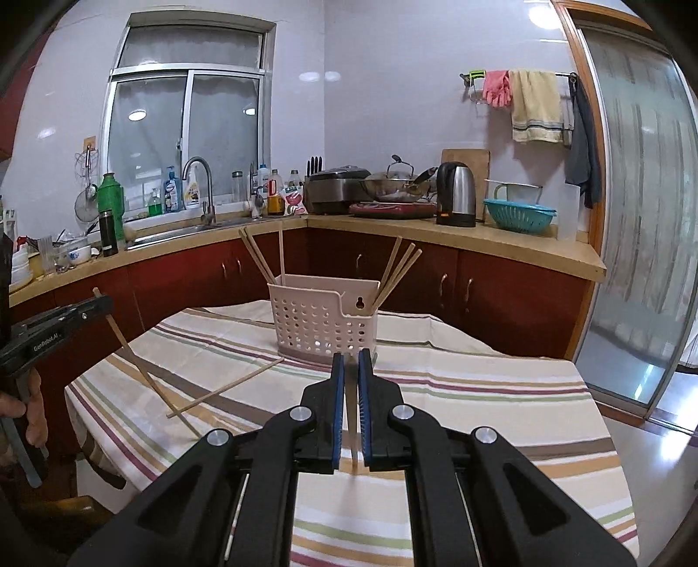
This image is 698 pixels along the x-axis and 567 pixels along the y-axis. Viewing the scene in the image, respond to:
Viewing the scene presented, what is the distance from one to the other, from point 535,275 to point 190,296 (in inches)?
43.38

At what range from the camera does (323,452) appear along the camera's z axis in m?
0.064

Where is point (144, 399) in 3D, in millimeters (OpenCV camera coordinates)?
(-361, 184, 337)

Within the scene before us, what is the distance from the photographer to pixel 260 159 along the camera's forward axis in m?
1.584

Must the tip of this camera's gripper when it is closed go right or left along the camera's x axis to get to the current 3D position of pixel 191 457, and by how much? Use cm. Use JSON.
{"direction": "left", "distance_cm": 4.1}

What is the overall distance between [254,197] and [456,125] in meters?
1.158

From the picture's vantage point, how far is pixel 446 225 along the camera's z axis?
2.823ft

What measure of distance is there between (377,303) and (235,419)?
0.278 metres

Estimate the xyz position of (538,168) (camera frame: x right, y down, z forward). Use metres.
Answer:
(0.814, -0.545, 0.848)

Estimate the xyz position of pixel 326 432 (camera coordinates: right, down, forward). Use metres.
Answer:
(-0.007, 0.040, 0.070)

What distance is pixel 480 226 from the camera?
2.982 ft

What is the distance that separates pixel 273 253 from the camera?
1.089m

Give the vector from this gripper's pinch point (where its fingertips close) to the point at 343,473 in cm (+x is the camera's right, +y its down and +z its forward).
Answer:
(-0.9, 17.2, 13.1)

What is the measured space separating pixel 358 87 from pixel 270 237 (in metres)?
1.233

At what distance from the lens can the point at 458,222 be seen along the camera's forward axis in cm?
83.8

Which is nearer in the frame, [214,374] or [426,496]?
[426,496]

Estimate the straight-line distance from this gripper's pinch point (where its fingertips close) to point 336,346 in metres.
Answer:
0.320

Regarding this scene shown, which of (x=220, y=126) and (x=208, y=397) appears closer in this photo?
(x=208, y=397)

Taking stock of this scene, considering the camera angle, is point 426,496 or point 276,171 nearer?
point 426,496

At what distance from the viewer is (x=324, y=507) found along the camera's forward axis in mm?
217

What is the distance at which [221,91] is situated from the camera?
1.250m

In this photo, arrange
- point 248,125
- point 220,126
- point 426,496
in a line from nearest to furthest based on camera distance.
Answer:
point 426,496 < point 220,126 < point 248,125

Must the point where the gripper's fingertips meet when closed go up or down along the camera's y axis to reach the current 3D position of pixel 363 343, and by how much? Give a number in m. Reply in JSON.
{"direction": "down", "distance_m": 0.044}

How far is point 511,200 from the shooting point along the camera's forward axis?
848 mm

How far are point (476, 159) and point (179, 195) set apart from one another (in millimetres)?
1540

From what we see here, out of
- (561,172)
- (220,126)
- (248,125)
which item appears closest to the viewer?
(561,172)

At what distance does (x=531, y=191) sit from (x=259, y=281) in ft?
3.751
